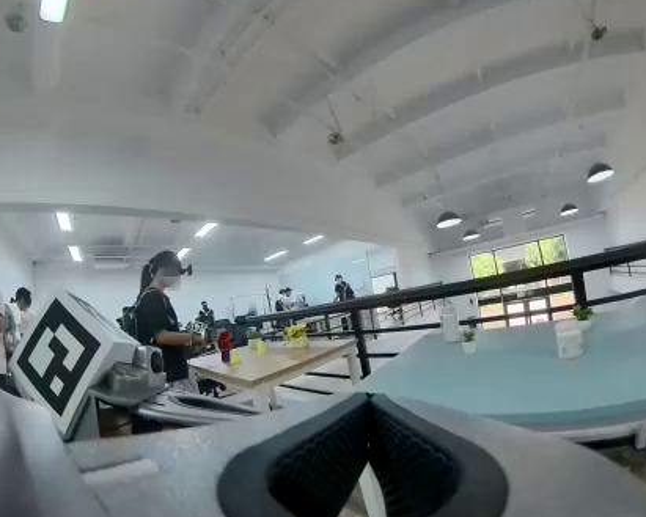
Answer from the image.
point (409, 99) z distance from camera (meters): 3.24
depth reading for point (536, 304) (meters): 4.90
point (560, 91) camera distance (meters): 2.31
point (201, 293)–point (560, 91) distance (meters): 8.71
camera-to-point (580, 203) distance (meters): 4.04
